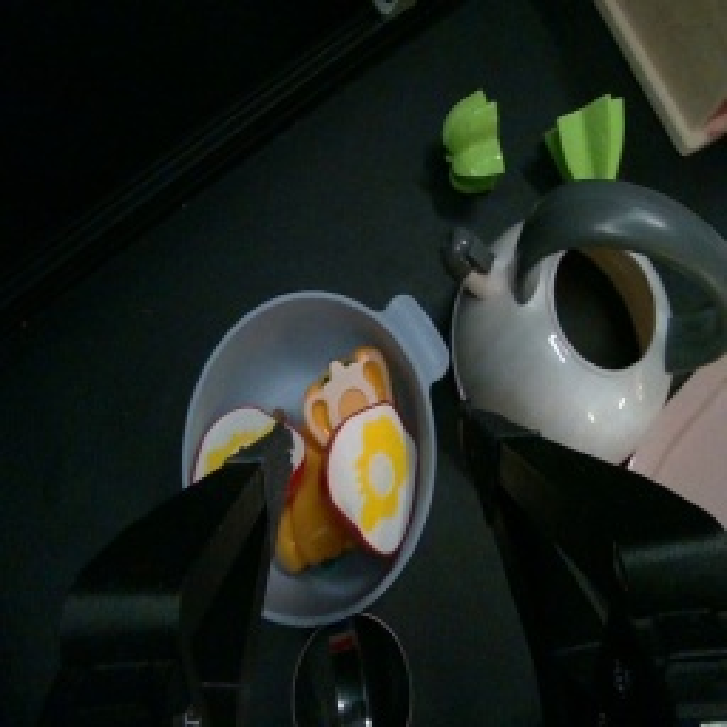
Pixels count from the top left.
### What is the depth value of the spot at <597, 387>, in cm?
Its depth is about 21.1 centimeters.

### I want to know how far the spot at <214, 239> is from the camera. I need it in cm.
Roughly 30.6 centimeters from the viewpoint.

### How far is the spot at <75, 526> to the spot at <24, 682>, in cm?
It comes to 7.0 centimeters.

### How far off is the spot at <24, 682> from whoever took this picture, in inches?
It's about 10.3 inches away.

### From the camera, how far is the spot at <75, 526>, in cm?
The spot at <75, 526> sits about 27.8 centimeters away.

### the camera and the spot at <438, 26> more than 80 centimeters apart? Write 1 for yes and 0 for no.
0

